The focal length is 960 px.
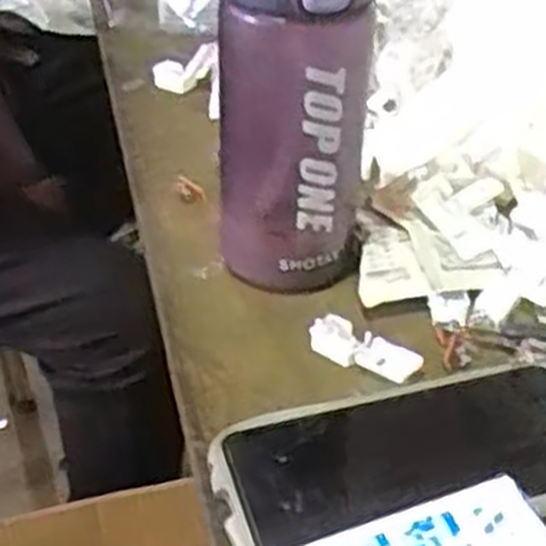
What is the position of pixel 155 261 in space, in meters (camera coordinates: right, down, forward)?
(-0.065, -0.006, 0.533)

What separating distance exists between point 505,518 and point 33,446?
1.119 metres

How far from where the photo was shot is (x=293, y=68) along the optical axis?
429 mm

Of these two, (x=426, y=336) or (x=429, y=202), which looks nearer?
(x=426, y=336)

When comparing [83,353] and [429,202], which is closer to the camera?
[429,202]

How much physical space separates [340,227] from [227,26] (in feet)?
0.394

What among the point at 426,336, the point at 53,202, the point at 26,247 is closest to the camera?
the point at 426,336

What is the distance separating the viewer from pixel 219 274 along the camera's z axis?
514 mm

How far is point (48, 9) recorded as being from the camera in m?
1.786

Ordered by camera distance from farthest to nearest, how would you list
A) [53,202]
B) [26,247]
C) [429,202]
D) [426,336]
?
[53,202] > [26,247] > [429,202] > [426,336]

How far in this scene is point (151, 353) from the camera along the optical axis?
0.845 metres

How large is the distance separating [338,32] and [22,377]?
42.85 inches

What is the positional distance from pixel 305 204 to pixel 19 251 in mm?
421

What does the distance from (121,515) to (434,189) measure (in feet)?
1.672

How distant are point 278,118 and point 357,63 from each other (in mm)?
45

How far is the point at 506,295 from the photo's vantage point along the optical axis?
495 millimetres

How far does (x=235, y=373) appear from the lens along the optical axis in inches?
18.35

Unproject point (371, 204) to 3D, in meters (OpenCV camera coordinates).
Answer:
(0.057, -0.039, 0.560)

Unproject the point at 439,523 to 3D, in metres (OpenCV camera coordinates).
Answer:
(0.061, 0.092, 0.346)

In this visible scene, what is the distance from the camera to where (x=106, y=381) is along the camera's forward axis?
862 millimetres

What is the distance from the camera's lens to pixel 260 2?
0.415 meters

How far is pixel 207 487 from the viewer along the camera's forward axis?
15.87 inches

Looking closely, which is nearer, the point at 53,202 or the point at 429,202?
the point at 429,202
